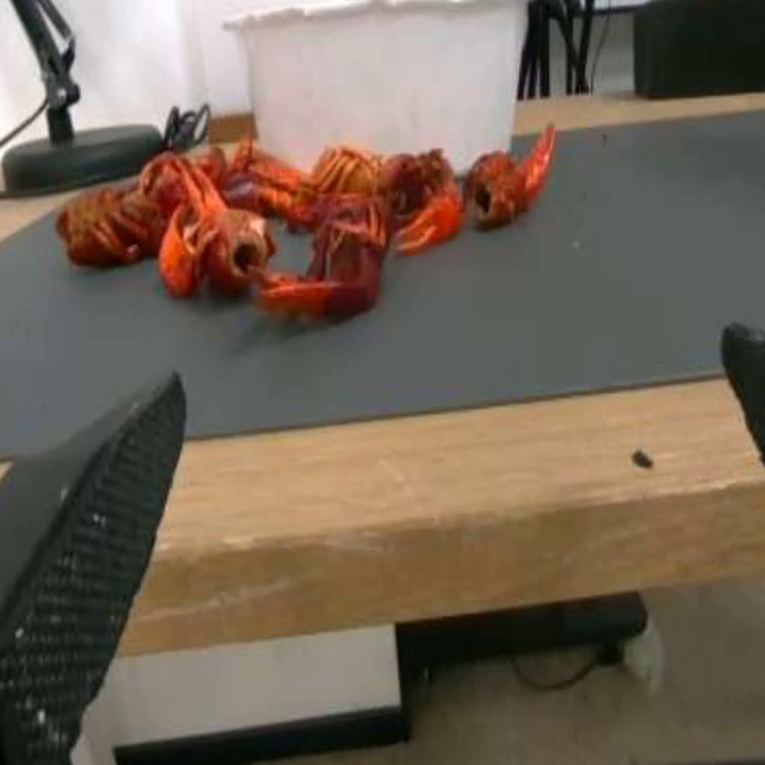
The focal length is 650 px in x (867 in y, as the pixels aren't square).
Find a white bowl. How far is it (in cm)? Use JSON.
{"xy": [393, 73], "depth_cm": 39.1}
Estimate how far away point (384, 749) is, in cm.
105.4
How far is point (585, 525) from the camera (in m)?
0.153
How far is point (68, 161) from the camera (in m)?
0.554
